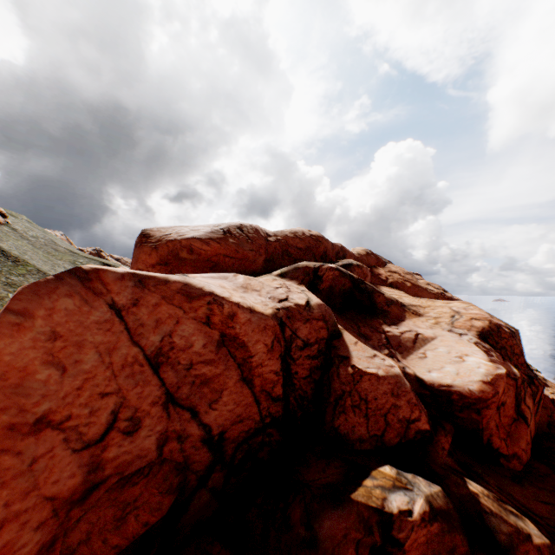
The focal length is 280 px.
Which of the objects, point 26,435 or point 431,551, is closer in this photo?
point 26,435

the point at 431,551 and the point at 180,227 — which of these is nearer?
the point at 431,551

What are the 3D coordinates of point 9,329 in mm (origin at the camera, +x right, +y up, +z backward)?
(-8455, -1653, -8742)

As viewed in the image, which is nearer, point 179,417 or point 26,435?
point 26,435

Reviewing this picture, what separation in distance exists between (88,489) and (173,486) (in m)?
3.04

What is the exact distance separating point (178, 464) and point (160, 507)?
1650 mm

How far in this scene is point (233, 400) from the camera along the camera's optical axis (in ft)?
45.5

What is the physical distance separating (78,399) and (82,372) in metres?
0.89

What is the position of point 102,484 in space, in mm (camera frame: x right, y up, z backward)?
(-6174, -7308, -9805)

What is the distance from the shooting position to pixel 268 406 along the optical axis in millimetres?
14922

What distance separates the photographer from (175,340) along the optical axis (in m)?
12.9

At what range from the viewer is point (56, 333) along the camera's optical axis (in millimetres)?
9617

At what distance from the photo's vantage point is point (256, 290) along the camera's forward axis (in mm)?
18547

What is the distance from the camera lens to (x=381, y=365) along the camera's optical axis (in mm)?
15492

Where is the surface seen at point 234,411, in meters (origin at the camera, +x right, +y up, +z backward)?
(-2.14, -6.69, -13.86)

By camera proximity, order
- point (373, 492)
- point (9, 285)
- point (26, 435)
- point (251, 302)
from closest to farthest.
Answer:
point (26, 435) → point (373, 492) → point (251, 302) → point (9, 285)

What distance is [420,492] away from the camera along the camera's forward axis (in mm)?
10805

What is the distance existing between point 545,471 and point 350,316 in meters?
13.6

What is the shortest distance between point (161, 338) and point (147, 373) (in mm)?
1549

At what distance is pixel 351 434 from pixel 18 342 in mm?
14388

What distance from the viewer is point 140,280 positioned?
12.7 meters

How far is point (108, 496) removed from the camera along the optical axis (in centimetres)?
978

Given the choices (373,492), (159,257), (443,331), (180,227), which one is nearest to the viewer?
(373,492)
